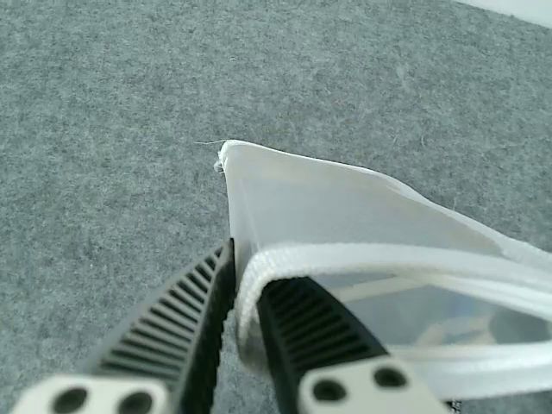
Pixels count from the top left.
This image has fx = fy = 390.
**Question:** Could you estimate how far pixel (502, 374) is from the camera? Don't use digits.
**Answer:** Twelve centimetres.

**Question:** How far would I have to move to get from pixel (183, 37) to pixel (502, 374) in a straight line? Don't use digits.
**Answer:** Forty-one centimetres.

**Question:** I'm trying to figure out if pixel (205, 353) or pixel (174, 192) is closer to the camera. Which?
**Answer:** Pixel (205, 353).

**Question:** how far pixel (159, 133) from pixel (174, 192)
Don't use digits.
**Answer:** Six centimetres.

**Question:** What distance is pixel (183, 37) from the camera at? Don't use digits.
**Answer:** Forty-one centimetres.

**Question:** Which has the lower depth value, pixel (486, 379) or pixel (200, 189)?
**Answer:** Pixel (486, 379).

